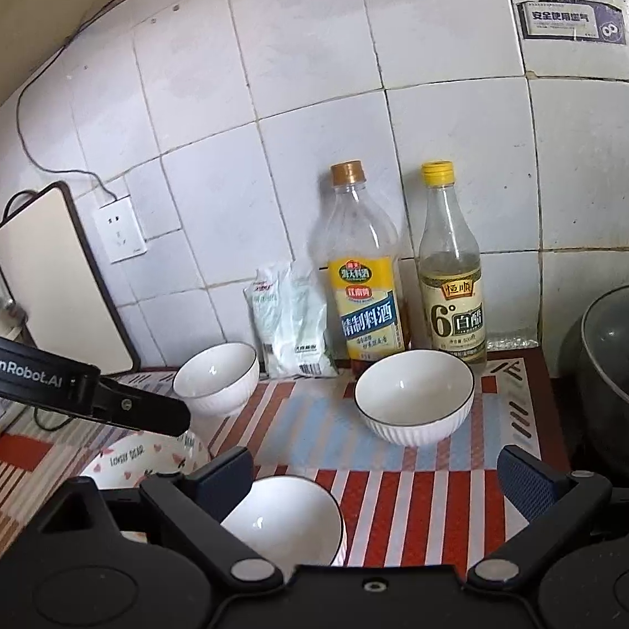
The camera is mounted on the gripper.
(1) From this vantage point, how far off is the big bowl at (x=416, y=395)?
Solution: 42.8 centimeters
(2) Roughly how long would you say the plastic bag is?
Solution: 14.4 centimeters
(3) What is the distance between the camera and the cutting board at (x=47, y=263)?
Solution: 53.8 centimeters
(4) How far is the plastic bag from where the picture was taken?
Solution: 51.4 centimeters
